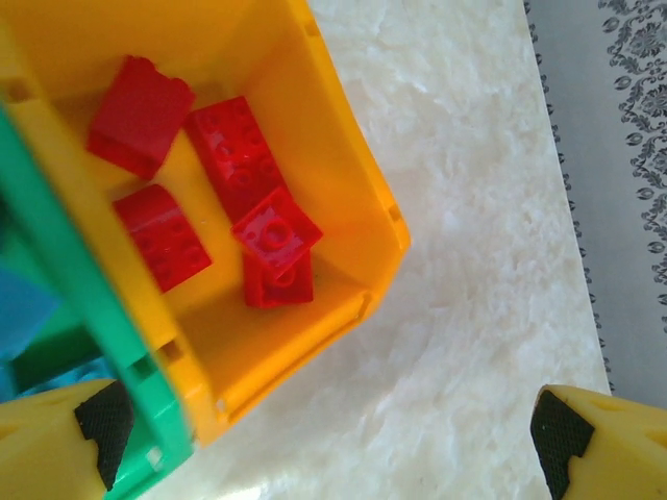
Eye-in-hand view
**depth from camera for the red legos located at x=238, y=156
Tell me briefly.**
Around 210 millimetres.

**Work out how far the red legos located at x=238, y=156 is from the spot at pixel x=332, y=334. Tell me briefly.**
I get 104 millimetres.

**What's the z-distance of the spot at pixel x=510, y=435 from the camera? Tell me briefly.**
Close to 353 millimetres.

